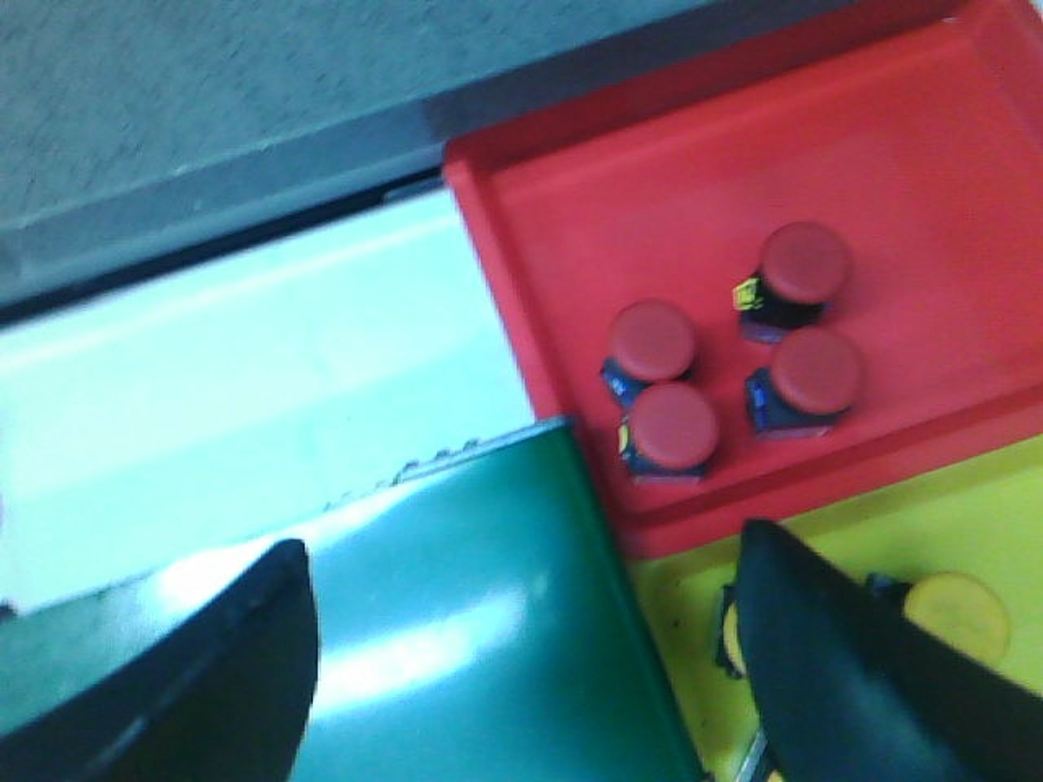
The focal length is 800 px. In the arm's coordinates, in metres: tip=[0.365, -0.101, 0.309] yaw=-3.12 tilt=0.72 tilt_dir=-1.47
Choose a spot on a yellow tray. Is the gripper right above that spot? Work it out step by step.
Yellow tray: at (968, 517)
Where the gripper would land: (573, 643)
Error right in the picture ≈ 0.186 m
Error up in the picture ≈ 0.057 m
Picture right, in the arm's axes = (cos(yaw), sin(yaw)) = (cos(-3.12), sin(-3.12)) = (-1.000, -0.022)
Picture up, in the arm's axes = (-sin(yaw), cos(yaw)) = (0.022, -1.000)
Move = error right × picture right + error up × picture up = 0.186 × (-1.000, -0.022) + 0.057 × (0.022, -1.000) = (-0.185, -0.061) m
New position = tip + move = (0.365, -0.101) + (-0.185, -0.061) = (0.180, -0.162) m
Length of the move = √((-0.185)² + (-0.061)²) = 0.195 m
Lined up (within 0.02 m)? 0.195 ≥ 0.02, so no
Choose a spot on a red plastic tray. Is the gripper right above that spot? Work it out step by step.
Red plastic tray: at (903, 142)
Where the gripper would land: (573, 643)
Error right in the picture ≈ 0.188 m
Error up in the picture ≈ 0.258 m
Picture right, in the arm's axes = (cos(yaw), sin(yaw)) = (cos(-3.12), sin(-3.12)) = (-1.000, -0.022)
Picture up, in the arm's axes = (-sin(yaw), cos(yaw)) = (0.022, -1.000)
Move = error right × picture right + error up × picture up = 0.188 × (-1.000, -0.022) + 0.258 × (0.022, -1.000) = (-0.182, -0.262) m
New position = tip + move = (0.365, -0.101) + (-0.182, -0.262) = (0.183, -0.363) m
Length of the move = √((-0.182)² + (-0.262)²) = 0.319 m
Lined up (within 0.02 m)? 0.319 ≥ 0.02, so no
